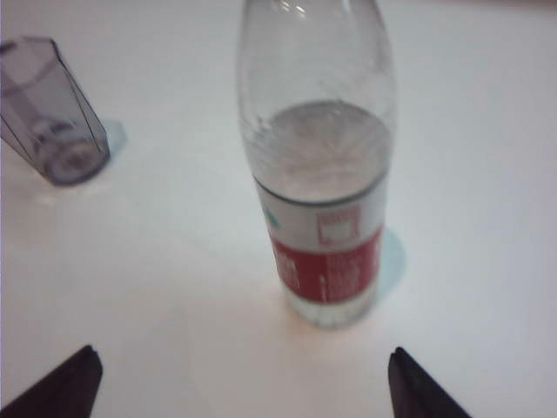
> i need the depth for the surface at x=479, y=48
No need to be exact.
41 cm, roughly.
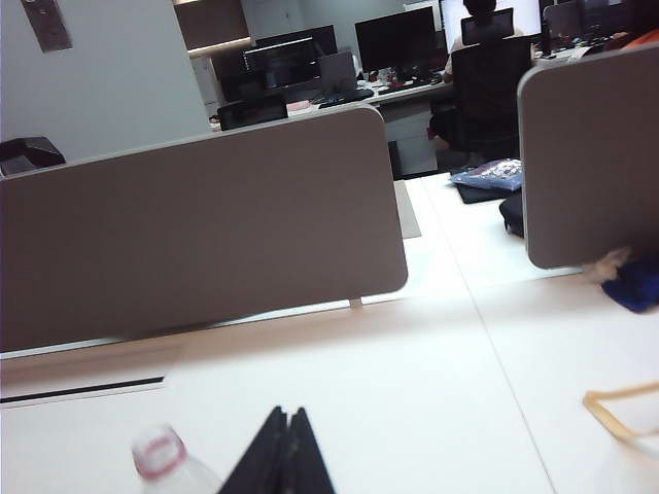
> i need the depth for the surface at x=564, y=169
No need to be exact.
71 cm, roughly.
